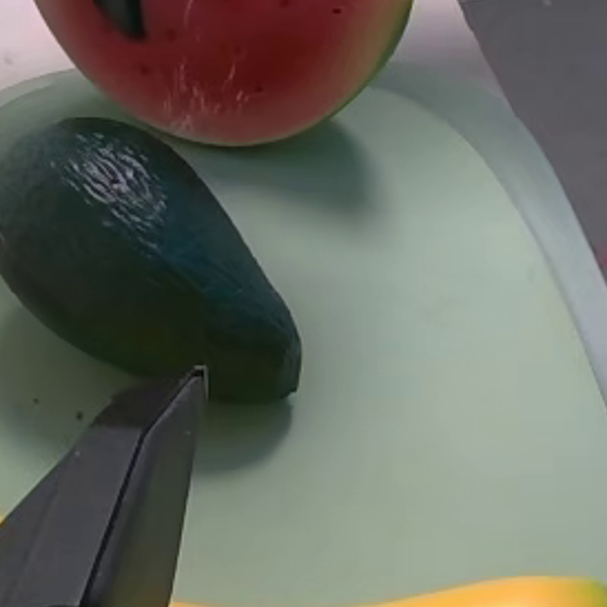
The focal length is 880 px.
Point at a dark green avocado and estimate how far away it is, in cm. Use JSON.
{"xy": [114, 240], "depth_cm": 21.3}
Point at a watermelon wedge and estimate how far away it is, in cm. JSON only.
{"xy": [255, 47], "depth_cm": 28.0}
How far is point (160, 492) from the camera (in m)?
0.10
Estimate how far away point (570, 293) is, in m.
0.28
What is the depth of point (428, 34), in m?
0.38
